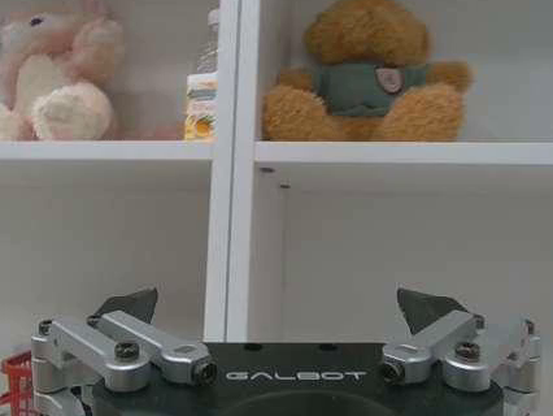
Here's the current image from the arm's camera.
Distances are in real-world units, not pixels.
est. distance the point at (297, 37) to the point at (20, 122) ... 14.8 inches
the point at (497, 277)/the point at (135, 167) closer to camera ... The point at (135, 167)
camera-to-point at (40, 134) distance ... 21.1 inches
viewer distance to the point at (349, 134) ... 21.6 inches
the point at (75, 300) camera depth ... 28.1 inches
the point at (40, 134)–the point at (349, 134) distance ... 13.2 inches
the point at (20, 122) depth (from camera) ... 22.5 inches
the point at (297, 37) depth ... 27.4 inches
